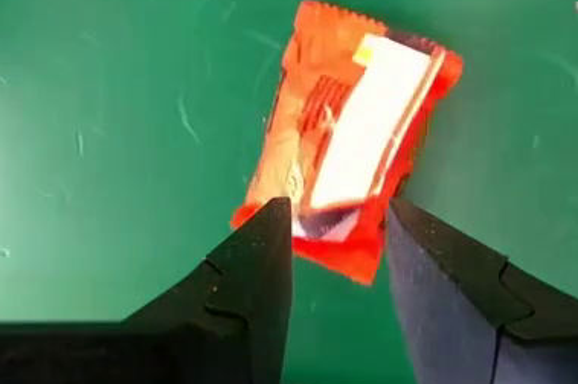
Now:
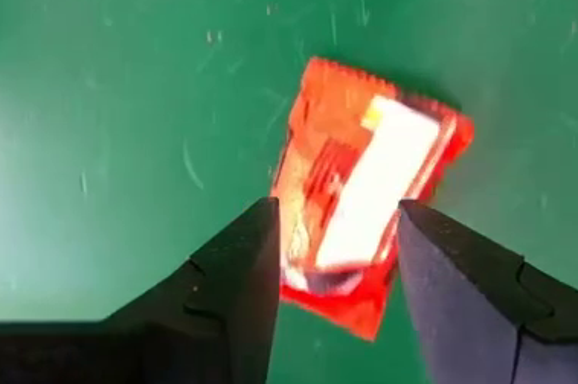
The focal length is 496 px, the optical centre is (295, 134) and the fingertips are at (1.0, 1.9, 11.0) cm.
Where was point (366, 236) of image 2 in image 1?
[359, 177]
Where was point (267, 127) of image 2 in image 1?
[260, 72]
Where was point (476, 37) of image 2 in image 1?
out of view
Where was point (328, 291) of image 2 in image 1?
[324, 235]
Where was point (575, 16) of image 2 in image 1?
out of view
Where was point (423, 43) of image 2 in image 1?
out of view
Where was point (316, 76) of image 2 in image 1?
[308, 18]
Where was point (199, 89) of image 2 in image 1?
[193, 35]
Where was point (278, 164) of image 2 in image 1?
[272, 109]
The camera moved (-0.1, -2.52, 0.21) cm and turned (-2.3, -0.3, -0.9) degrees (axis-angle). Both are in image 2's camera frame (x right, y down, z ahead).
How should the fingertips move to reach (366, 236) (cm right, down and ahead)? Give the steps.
In image 1: (359, 177)
Lens distortion: small
With the camera's turn undone = (359, 177) rotated by (2.3, 0.3, 0.9) degrees = (361, 158)
Parallax in y = 158 - 236 = -78 px
Pixels from centre = 158 - 134 = 24 px
Depth = (focal length * move down - pixels from centre * move ahead) / parallax = (496 * (-2.52) - 24 * 0.21) / (-78) = (-1249.92 - 5.04) / (-78) = -1254.96 / (-78) = 16.1 cm
Right of the camera = (x - centre x) * depth / focal length = (366 - 295) * 16.1 / 496 = 2.3 cm
Down from the camera = (y - centre y) * depth / focal length = (236 - 134) * 16.1 / 496 = 3.3 cm
From the fingertips = (right, down, depth) - fingertips = (2.3, 3.3, 16.1) - (1.0, 1.9, 11.0) = (1.3, 1.4, 5.1) cm
Between the fingers? no
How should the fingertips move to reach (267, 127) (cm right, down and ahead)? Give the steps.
In image 1: (260, 72)
Lens distortion: small
With the camera's turn undone = (260, 72) rotated by (2.3, 0.3, 0.9) degrees = (264, 51)
Parallax in y = 51 - 127 = -76 px
Pixels from centre = 51 - 134 = -83 px
Depth = (focal length * move down - pixels from centre * move ahead) / parallax = (496 * (-2.52) - (-83) * 0.21) / (-76) = (-1249.92 - (-17.43)) / (-76) = -1232.49 / (-76) = 16.2 cm
Right of the camera = (x - centre x) * depth / focal length = (267 - 295) * 16.2 / 496 = -0.9 cm
Down from the camera = (y - centre y) * depth / focal length = (127 - 134) * 16.2 / 496 = -0.2 cm
From the fingertips = (right, down, depth) - fingertips = (-0.9, -0.2, 16.2) - (1.0, 1.9, 11.0) = (-1.9, -2.1, 5.2) cm
Between the fingers? no
